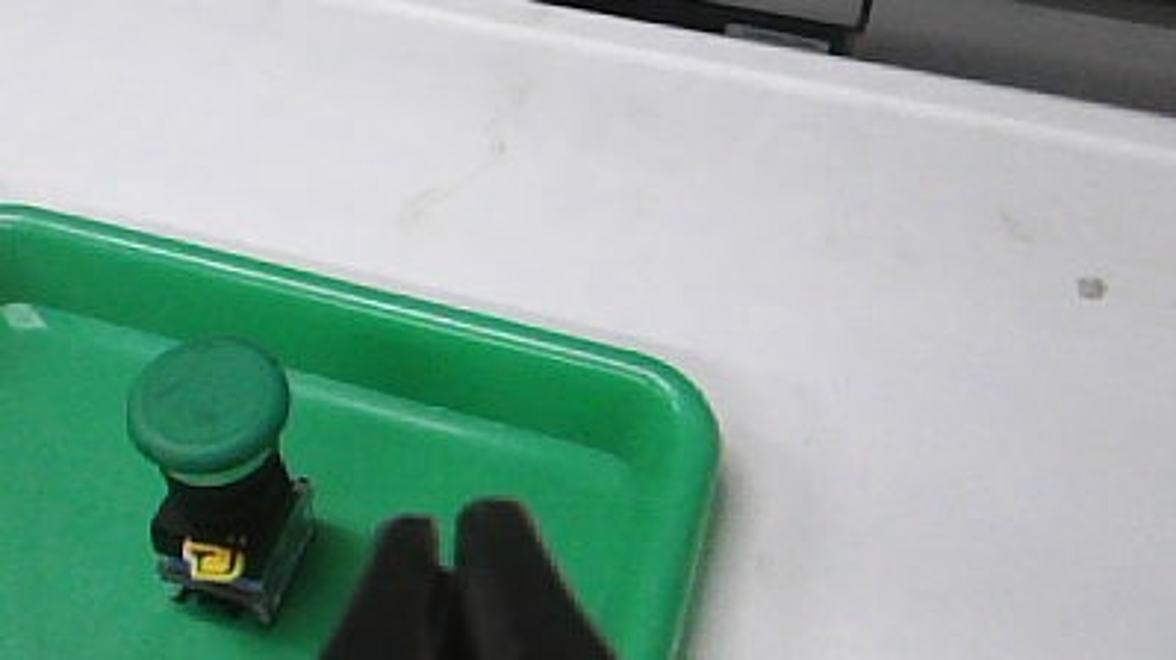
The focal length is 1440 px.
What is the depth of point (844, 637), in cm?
37.6
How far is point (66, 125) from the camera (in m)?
0.521
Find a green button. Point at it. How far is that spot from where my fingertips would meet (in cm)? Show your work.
Where the fingertips would meet: pixel (467, 620), depth ≈ 11.7 cm
Green button: pixel (207, 408), depth ≈ 33.4 cm
Ahead = object depth - fingertip depth = 33.4 - 11.7 = 21.7 cm
Right of the fingertips ≈ -5.9 cm
Down from the fingertips ≈ 1.0 cm
Distance = √(ahead² + right² + down²) = √(21.7² + (-5.9)² + 1.0²) = 22.5 cm
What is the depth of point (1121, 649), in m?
0.374
